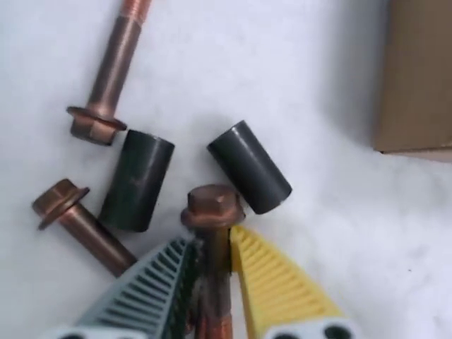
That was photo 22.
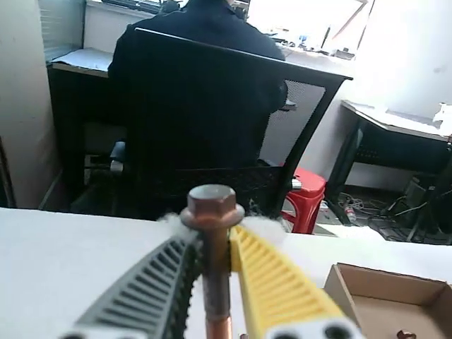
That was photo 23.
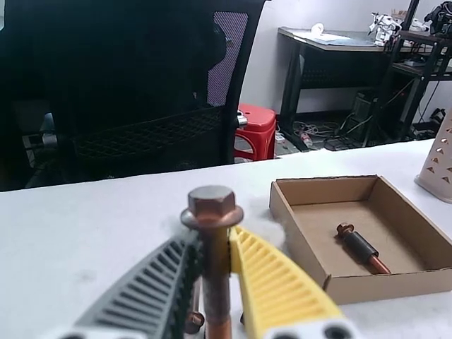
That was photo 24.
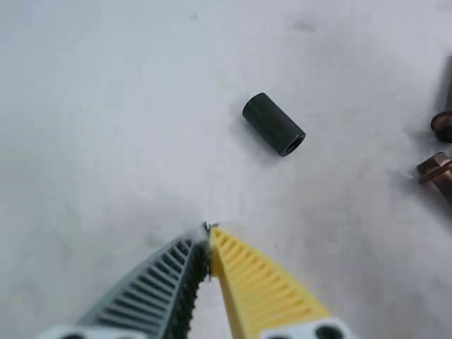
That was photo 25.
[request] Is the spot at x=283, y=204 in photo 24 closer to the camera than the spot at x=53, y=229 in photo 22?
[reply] nope
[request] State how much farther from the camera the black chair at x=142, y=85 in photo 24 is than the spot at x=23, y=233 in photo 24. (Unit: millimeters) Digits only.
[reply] 371
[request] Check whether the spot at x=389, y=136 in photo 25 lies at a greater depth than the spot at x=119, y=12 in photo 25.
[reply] nope
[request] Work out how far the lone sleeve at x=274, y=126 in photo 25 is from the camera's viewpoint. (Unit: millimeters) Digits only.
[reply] 179
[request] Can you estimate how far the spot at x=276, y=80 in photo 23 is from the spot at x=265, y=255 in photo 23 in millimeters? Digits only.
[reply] 681
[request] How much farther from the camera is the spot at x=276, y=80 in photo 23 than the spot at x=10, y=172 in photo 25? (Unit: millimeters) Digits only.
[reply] 552
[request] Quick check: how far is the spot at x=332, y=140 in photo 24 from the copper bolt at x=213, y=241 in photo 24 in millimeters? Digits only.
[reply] 2431
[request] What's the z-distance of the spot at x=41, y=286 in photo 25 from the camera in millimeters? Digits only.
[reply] 156
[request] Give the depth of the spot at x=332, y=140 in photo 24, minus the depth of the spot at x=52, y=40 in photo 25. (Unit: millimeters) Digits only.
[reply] 2175
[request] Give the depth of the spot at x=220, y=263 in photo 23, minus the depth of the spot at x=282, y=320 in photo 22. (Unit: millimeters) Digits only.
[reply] 34
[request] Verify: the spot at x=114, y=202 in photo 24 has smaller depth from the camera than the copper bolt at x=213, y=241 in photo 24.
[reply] nope
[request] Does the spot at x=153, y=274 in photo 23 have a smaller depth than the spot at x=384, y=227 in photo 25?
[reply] yep
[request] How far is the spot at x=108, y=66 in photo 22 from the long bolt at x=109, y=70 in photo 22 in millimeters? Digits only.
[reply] 2
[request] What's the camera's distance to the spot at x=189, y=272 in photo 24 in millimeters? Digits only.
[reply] 105
